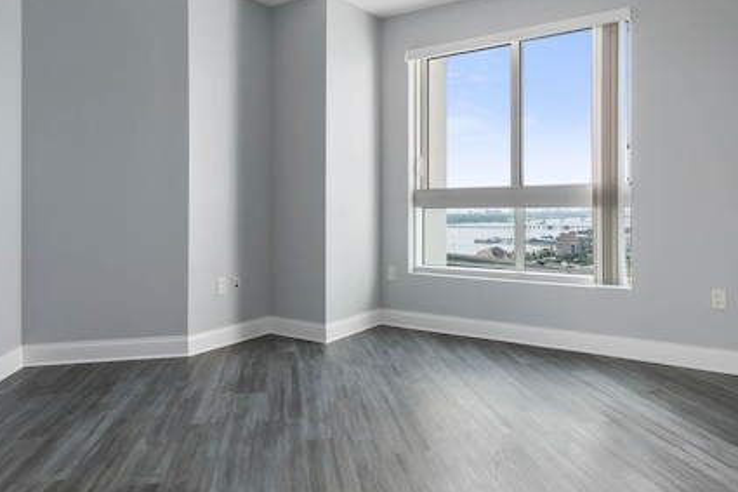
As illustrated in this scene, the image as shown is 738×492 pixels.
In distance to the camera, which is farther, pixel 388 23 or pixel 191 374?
pixel 388 23

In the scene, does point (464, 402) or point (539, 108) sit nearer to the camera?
point (464, 402)

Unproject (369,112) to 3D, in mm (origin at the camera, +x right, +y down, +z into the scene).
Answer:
(11, -1111, 4217)

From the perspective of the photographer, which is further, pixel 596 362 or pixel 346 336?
pixel 346 336

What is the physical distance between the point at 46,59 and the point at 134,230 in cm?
116

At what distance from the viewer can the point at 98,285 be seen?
11.3ft

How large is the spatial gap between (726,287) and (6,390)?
13.4 ft

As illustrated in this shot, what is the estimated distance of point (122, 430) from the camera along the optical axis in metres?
2.36

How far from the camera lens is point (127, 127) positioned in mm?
3422

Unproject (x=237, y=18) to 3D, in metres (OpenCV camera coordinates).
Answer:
(-0.97, -1.70, 3.83)

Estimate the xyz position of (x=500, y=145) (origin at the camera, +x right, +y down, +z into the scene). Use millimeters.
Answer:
(1036, -787, 3902)

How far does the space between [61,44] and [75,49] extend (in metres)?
0.08

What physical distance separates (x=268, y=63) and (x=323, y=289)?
1833 millimetres

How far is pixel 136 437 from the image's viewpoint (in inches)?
90.0

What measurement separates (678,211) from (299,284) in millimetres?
2657

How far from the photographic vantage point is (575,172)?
11.5ft

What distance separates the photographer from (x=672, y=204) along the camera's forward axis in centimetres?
304

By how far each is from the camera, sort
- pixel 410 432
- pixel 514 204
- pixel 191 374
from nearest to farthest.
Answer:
1. pixel 410 432
2. pixel 191 374
3. pixel 514 204

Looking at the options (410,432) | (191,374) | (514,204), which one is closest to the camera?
(410,432)

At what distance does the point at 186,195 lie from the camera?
11.6ft

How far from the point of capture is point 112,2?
3367mm

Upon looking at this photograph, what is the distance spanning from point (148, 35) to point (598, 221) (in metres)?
3.24

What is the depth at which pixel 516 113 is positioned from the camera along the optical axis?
378cm
